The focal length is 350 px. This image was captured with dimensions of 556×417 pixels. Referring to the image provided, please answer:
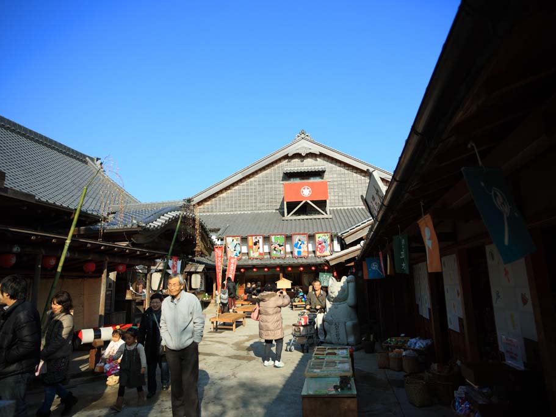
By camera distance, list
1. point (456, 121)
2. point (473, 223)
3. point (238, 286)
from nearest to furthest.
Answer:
point (456, 121) < point (473, 223) < point (238, 286)

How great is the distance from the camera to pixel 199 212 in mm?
28614

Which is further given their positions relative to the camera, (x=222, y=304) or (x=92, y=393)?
(x=222, y=304)

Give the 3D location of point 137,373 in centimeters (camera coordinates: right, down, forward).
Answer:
(-231, 272, 571)

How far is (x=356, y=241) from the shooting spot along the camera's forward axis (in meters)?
20.7

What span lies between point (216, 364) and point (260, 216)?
61.6ft

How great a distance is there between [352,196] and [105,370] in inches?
878

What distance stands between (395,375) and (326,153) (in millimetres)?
22239

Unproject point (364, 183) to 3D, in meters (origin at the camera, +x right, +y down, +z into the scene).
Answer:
(6.79, -1.97, 27.42)

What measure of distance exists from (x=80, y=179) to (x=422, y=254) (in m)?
13.4

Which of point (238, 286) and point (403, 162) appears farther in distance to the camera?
point (238, 286)

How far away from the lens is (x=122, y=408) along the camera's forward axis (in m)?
5.73

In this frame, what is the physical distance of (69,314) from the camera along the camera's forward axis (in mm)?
5428

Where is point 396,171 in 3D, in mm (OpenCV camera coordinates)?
(1145, -354, 3360)

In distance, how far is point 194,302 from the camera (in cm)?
473

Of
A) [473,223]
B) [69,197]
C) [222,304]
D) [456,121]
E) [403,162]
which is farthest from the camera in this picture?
[222,304]

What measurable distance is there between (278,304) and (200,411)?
3.47 metres

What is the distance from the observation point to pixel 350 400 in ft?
13.9

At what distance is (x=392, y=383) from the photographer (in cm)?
659

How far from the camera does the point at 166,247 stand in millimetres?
12644

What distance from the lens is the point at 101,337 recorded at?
26.2ft

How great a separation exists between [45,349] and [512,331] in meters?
6.42

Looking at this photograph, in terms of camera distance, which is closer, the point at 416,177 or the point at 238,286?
the point at 416,177
